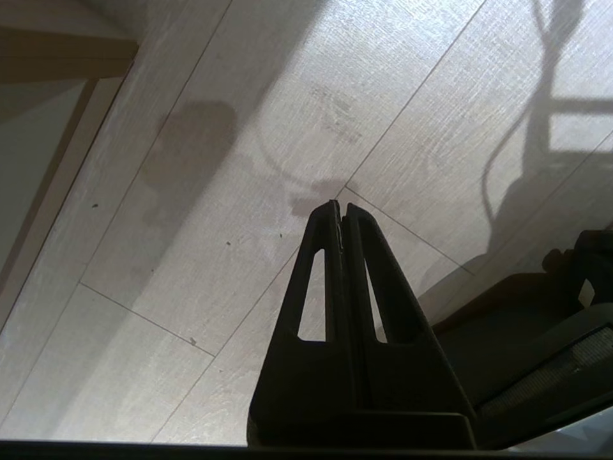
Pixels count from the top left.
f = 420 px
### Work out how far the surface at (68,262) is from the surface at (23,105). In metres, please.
0.214 m

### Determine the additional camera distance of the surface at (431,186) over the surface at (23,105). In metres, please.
0.106 m

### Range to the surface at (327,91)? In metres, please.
0.423 m

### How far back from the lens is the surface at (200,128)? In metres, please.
0.438 m

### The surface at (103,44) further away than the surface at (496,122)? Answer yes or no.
no

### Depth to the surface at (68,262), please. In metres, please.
0.504 m

